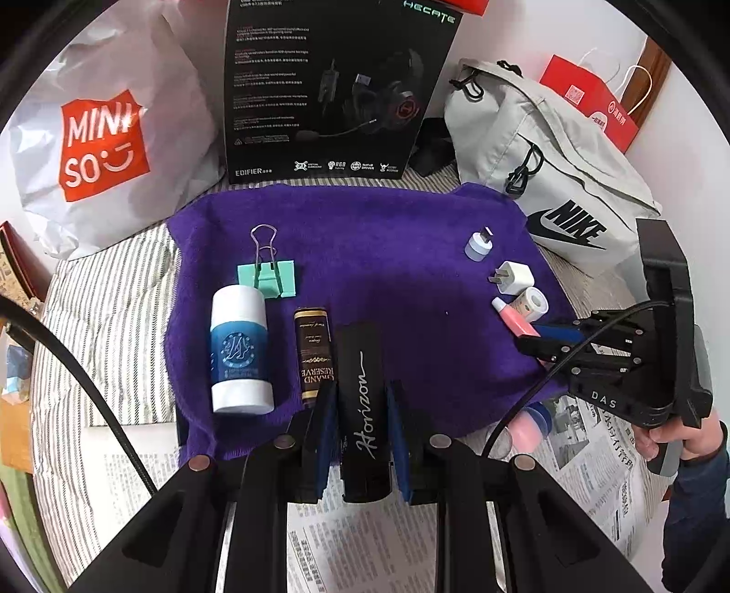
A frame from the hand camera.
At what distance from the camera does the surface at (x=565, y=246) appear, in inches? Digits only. 11.8
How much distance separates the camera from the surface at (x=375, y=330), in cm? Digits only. 13.0
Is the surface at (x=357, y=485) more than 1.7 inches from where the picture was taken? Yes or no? Yes.
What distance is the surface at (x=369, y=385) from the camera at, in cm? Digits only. 11.7
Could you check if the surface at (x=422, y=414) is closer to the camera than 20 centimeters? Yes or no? Yes.
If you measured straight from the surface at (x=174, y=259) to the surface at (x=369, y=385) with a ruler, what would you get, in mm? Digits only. 208
